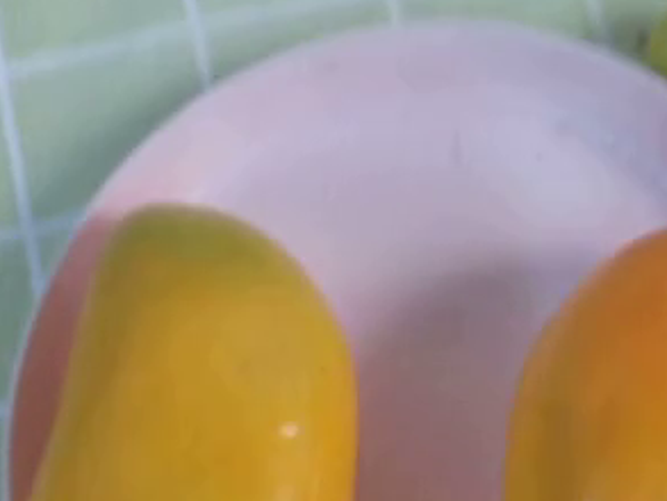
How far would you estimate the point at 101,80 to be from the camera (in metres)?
0.339

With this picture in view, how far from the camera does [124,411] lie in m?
0.262

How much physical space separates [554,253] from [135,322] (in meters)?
0.102

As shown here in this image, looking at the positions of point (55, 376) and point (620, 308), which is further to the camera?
point (55, 376)

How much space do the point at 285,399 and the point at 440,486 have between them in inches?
2.40

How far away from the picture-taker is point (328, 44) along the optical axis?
313 millimetres

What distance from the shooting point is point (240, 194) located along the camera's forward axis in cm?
32.6

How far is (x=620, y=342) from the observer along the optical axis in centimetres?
24.7

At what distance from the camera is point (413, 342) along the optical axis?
0.317m

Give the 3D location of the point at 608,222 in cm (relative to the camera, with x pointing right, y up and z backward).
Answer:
(6.4, 0.7, -31.7)

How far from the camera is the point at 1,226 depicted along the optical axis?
334mm

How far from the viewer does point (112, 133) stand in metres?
0.336

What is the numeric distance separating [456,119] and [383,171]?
0.070ft

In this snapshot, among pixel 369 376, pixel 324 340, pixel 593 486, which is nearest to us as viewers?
pixel 593 486

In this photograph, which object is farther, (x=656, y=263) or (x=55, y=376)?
(x=55, y=376)

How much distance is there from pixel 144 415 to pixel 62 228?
0.085 m

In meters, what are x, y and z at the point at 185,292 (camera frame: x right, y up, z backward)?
(-0.028, -0.008, -0.270)

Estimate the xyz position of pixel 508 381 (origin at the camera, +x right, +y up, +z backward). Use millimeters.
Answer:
(40, -30, -313)

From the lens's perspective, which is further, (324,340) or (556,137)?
(556,137)

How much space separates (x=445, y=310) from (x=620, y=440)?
84mm

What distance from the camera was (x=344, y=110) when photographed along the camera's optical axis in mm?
324

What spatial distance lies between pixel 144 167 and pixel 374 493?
3.52 inches

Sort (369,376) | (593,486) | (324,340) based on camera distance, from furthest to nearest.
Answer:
(369,376) > (324,340) > (593,486)
